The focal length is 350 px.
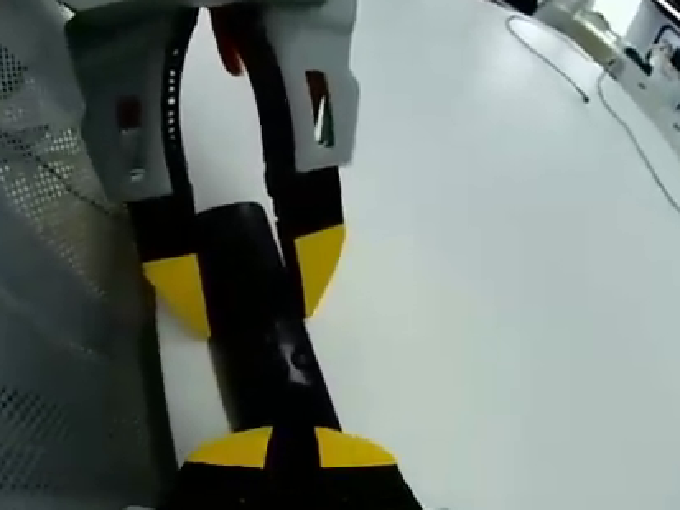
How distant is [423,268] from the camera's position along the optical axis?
0.630 ft

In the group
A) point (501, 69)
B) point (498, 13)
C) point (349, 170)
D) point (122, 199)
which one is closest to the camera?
point (122, 199)

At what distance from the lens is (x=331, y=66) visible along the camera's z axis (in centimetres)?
10.5

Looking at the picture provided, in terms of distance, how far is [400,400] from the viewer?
0.500 feet

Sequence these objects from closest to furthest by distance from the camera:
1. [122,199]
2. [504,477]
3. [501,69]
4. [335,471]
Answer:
1. [335,471]
2. [122,199]
3. [504,477]
4. [501,69]

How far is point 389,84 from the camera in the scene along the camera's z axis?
288 mm

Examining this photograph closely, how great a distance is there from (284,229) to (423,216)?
0.110 m

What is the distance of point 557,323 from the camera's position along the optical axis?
7.73 inches

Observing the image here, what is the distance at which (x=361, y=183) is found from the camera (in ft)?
0.702

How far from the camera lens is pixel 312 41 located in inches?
3.85

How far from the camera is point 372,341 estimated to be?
16.4cm

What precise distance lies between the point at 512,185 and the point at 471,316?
132 millimetres

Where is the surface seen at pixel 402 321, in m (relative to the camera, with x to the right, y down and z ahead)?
(0.032, 0.034, 0.173)

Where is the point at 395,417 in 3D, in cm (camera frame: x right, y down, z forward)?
(2.8, 7.5, 14.8)

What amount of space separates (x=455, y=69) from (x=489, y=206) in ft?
0.689

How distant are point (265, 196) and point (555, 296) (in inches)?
7.99

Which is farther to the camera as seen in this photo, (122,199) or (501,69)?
(501,69)

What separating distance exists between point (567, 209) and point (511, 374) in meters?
0.174

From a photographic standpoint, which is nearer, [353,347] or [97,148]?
[97,148]

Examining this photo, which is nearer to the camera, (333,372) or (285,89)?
(285,89)

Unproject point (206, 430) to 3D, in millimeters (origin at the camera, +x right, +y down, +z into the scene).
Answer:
(-54, 75, 126)

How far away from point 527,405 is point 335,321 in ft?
0.403

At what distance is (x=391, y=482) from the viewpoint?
7.0cm
